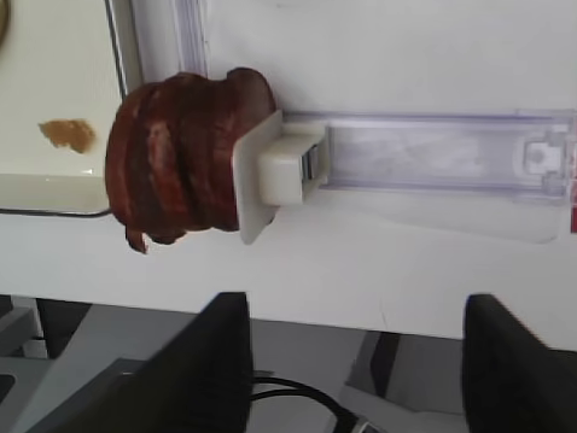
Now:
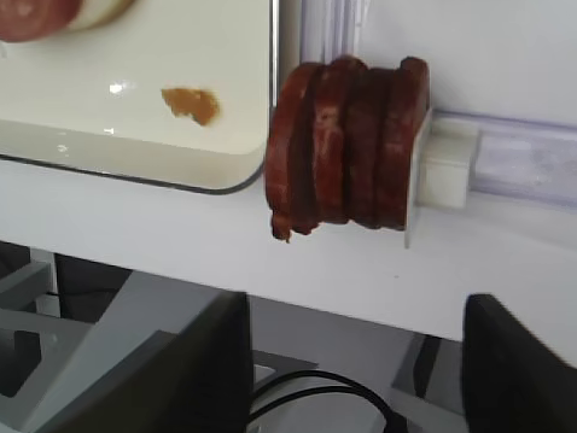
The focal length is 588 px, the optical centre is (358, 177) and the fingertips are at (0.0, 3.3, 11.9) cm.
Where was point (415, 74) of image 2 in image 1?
[239, 83]
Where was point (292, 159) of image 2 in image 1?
[132, 175]
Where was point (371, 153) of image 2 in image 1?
[204, 161]
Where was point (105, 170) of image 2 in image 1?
out of view
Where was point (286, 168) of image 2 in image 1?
[125, 183]
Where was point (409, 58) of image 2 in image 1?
[238, 69]
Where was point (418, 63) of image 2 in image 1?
[245, 72]
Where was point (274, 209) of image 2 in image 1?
[124, 223]
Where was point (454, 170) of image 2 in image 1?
[285, 168]
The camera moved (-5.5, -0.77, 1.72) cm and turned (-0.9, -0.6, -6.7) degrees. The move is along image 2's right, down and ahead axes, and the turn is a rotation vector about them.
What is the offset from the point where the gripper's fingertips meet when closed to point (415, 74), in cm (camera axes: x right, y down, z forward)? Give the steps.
In image 1: (239, 83)
Lens distortion: small
Without the rotation = (239, 83) rotated by (0.9, 0.6, 6.7) degrees = (257, 61)
Shift in x = 257 - 415 = -158 px
Pixels from centre = 257 - 358 = -101 px
Depth = (focal length * move right - pixels from centre * move ahead) / shift = (588 * (-5.5) - (-101) * 1.72) / (-158) = (-3234 - (-173.72)) / (-158) = -3060.28 / (-158) = 19.4 cm
Right of the camera = (x - centre x) * depth / focal length = (415 - 358) * 19.4 / 588 = 1.9 cm
Down from the camera = (y - centre y) * depth / focal length = (74 - 177) * 19.4 / 588 = -3.4 cm
From the fingertips = (right, down, depth) - fingertips = (1.9, -3.4, 19.4) - (0.0, 3.3, 11.9) = (1.9, -6.7, 7.5) cm
Between the fingers? no
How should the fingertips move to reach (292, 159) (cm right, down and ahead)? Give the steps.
In image 1: (132, 175)
Lens distortion: small
Without the rotation = (132, 175) rotated by (0.9, 0.6, 6.7) degrees = (141, 140)
Shift in x = 141 - 292 = -151 px
Pixels from centre = 141 - 358 = -217 px
Depth = (focal length * move right - pixels from centre * move ahead) / shift = (588 * (-5.5) - (-217) * 1.72) / (-151) = (-3234 - (-373.24)) / (-151) = -2860.76 / (-151) = 18.9 cm
Right of the camera = (x - centre x) * depth / focal length = (292 - 358) * 18.9 / 588 = -2.1 cm
Down from the camera = (y - centre y) * depth / focal length = (159 - 177) * 18.9 / 588 = -0.6 cm
From the fingertips = (right, down, depth) - fingertips = (-2.1, -0.6, 18.9) - (0.0, 3.3, 11.9) = (-2.1, -3.9, 7.0) cm
Between the fingers? no
